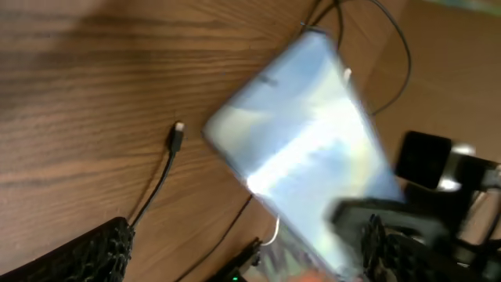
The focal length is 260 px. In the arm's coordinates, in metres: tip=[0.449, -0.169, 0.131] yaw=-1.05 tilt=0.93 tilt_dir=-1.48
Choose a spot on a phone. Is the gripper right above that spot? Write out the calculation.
Phone: pixel (304, 157)
Spot straight below the gripper: (74, 91)
Error right in the image ≈ 0.049 m
Error up in the image ≈ -0.004 m
Image right, in the arm's axes = (cos(yaw), sin(yaw)) = (cos(-1.05), sin(-1.05)) = (0.498, -0.867)
Image up, in the arm's axes = (-sin(yaw), cos(yaw)) = (0.867, 0.498)
Move = error right × image right + error up × image up = 0.049 × (0.498, -0.867) + (-0.004) × (0.867, 0.498) = (0.021, -0.044) m
Goal = tip + move = (0.449, -0.169) + (0.021, -0.044) = (0.470, -0.213) m
Distance to move = √(0.021² + (-0.044)²) = 0.049 m
Lined up (within 0.02 m)? 0.049 ≥ 0.02, so no
